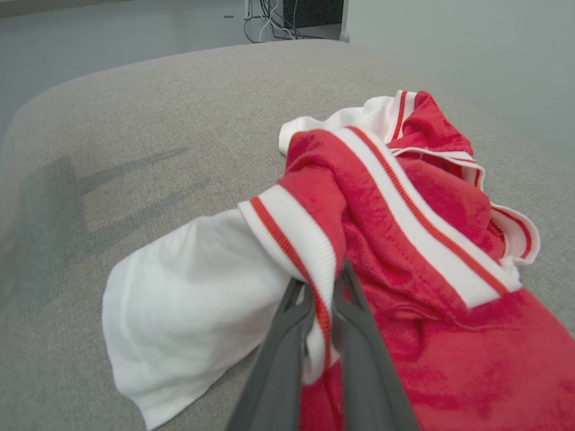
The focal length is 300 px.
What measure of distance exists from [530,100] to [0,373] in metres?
0.769

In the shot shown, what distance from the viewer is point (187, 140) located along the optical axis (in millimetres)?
301

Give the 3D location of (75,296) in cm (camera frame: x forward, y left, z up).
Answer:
(19.9, 13.7, -5.2)

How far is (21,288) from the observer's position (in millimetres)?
204

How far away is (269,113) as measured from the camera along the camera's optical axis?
1.078 feet

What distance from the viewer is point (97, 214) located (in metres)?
0.241

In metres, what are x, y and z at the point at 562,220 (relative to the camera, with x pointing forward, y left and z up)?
(0.206, -0.213, -0.003)

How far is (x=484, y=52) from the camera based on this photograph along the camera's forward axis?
0.576 meters

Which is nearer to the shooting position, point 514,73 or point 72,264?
point 72,264

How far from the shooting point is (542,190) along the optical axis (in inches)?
9.35

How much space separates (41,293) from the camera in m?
0.203

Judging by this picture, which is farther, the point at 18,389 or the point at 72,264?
the point at 72,264

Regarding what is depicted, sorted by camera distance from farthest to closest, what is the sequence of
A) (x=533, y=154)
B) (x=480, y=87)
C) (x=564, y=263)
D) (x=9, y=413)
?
1. (x=480, y=87)
2. (x=533, y=154)
3. (x=564, y=263)
4. (x=9, y=413)

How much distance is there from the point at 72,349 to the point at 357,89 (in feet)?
1.268

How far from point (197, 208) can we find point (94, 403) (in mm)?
138

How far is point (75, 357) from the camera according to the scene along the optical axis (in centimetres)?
17.1

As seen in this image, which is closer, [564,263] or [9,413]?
[9,413]

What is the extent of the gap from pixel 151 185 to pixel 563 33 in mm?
650

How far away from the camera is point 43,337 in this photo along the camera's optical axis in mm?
182

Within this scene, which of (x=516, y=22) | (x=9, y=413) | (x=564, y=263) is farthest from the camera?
(x=516, y=22)

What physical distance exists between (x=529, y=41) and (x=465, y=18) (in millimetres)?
154

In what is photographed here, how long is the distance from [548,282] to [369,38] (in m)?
0.905

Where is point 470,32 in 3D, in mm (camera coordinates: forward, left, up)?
(593, -376, 379)
